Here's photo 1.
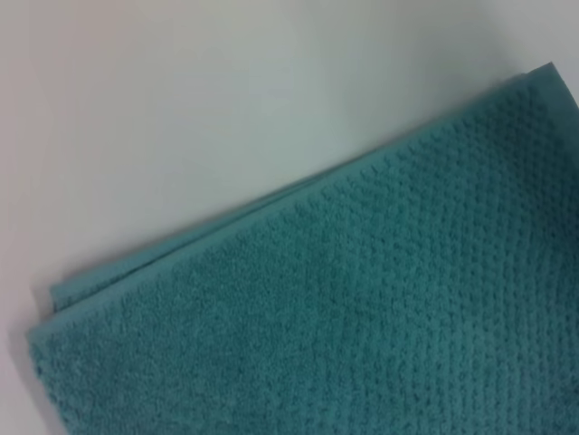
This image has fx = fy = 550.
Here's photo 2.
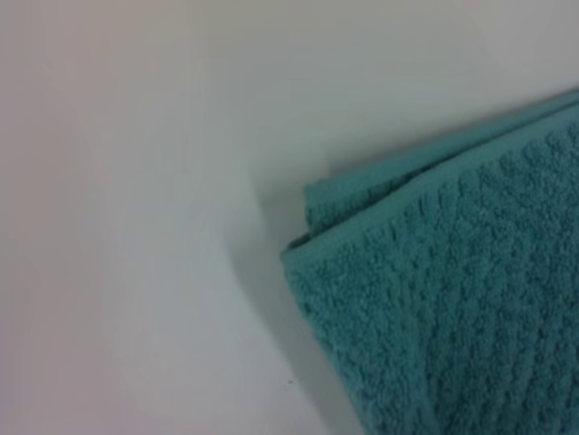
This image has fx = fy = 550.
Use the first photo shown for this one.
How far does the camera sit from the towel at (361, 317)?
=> 25.5 cm
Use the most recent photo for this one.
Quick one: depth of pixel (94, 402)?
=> 17.8 cm
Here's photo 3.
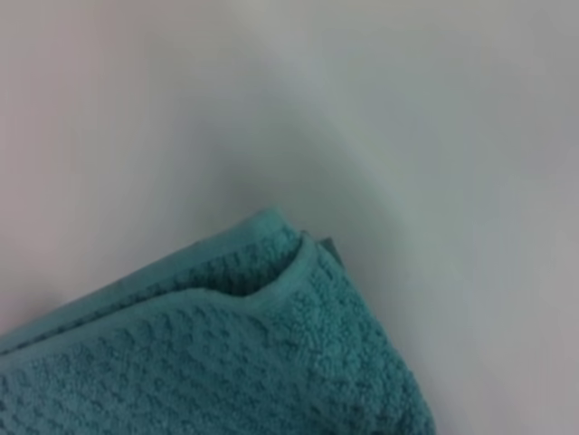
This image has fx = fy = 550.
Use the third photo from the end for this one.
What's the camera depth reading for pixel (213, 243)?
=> 24.4 cm
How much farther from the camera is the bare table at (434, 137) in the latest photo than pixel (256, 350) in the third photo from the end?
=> 4.7 cm
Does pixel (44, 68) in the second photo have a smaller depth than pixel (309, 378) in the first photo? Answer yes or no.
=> yes
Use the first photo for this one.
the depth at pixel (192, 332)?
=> 23.7 cm
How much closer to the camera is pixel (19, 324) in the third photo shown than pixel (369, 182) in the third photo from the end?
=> 3.8 cm
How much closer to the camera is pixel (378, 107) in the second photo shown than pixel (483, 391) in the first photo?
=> 9.3 cm
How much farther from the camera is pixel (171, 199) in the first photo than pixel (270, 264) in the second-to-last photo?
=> 6.9 cm
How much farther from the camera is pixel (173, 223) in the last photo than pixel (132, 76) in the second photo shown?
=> 7.4 cm
